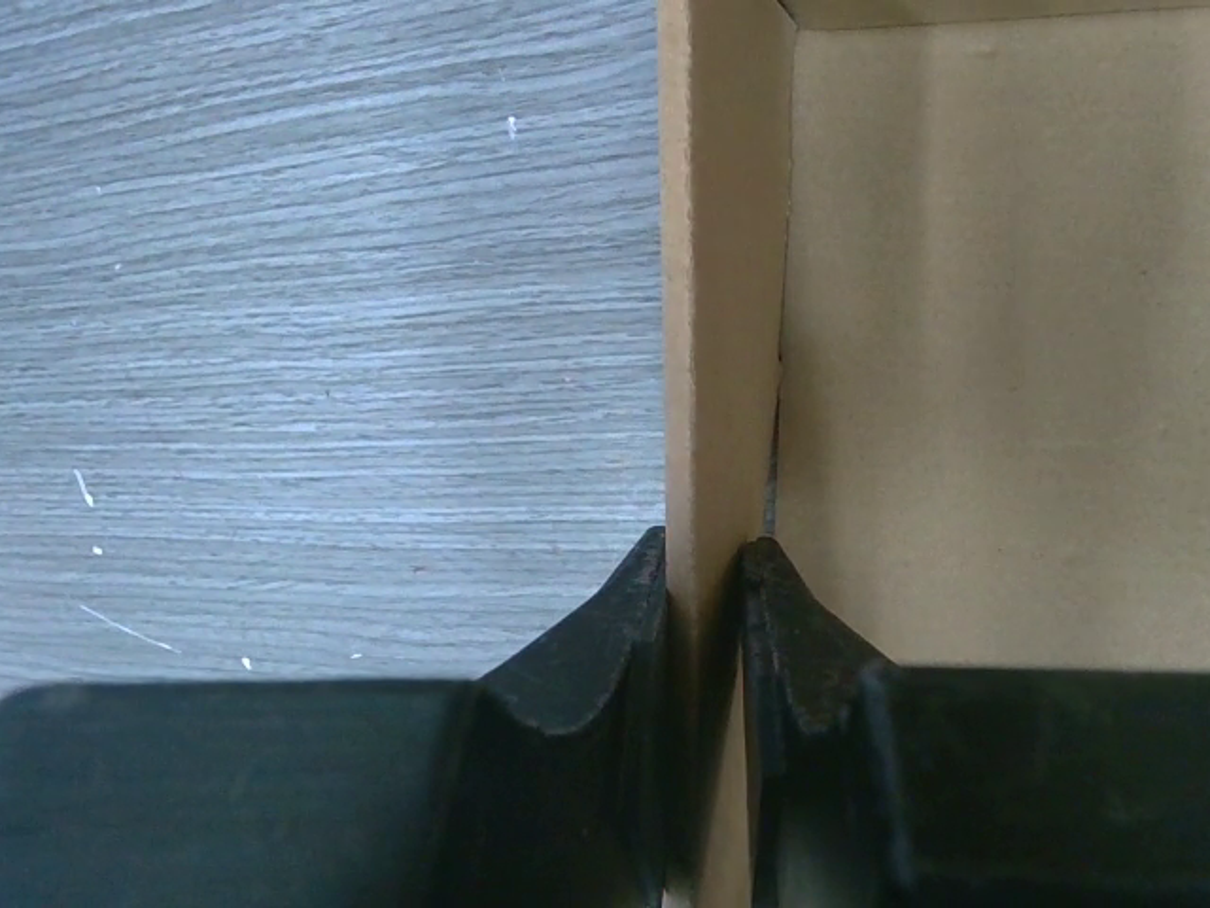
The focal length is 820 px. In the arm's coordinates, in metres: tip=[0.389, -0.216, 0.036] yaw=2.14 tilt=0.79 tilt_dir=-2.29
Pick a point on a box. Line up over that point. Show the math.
Box: at (1093, 256)
Going straight down, the gripper lands at: (731, 534)
Offset right in the picture ~ 0.065 m
Offset up in the picture ~ 0.053 m
Picture right, in the arm's axes = (cos(yaw), sin(yaw)) = (cos(2.14), sin(2.14)) = (-0.539, 0.842)
Picture up, in the arm's axes = (-sin(yaw), cos(yaw)) = (-0.842, -0.539)
Move = offset right * picture right + offset up * picture up = 0.065 * (-0.539, 0.842) + 0.053 * (-0.842, -0.539) = (-0.080, 0.026) m
Goal = tip + move = (0.389, -0.216) + (-0.080, 0.026) = (0.309, -0.190) m
Length of the move = sqrt((-0.080)**2 + 0.026**2) = 0.084 m
Already lined up (within 0.02 m)? 0.084 >= 0.02, so no
